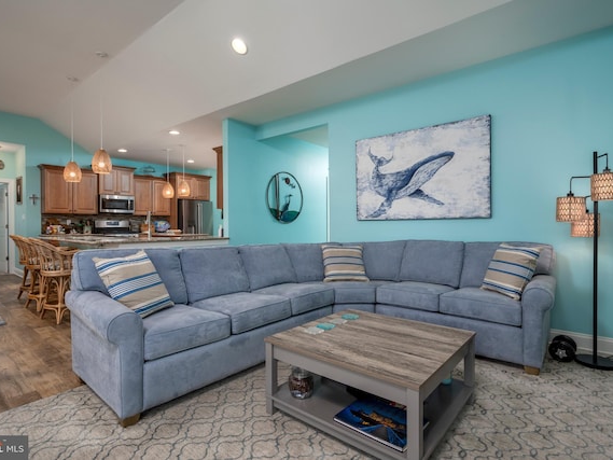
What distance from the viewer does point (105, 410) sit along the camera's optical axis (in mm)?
1927

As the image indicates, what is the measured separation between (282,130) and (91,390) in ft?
12.4

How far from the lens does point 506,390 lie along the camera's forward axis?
220cm

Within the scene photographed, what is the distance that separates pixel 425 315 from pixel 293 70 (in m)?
2.69

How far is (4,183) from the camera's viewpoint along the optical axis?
23.0 feet

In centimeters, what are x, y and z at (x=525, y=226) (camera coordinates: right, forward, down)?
(202, 323, -3)

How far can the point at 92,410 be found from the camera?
1925 millimetres

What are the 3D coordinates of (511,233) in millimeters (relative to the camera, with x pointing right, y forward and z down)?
(1938, 3310, 30)

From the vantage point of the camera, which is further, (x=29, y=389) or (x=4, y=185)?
(x=4, y=185)

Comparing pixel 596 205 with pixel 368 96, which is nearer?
pixel 596 205

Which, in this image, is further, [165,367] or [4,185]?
[4,185]

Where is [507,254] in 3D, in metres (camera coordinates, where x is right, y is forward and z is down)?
(1.63, 2.82, 0.20)

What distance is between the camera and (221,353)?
7.17 feet

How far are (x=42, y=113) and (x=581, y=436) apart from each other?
27.5ft

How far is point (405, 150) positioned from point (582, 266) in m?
1.96

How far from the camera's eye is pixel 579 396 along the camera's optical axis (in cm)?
213

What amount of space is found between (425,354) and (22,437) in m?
2.04

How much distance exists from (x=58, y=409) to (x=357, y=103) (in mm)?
4090

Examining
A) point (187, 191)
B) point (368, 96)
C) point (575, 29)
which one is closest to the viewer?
point (575, 29)

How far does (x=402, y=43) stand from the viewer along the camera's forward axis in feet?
9.46

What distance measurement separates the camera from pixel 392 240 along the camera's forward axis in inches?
157

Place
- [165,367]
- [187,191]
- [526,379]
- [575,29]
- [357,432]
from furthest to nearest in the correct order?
[187,191]
[575,29]
[526,379]
[165,367]
[357,432]

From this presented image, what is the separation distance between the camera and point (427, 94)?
3777mm
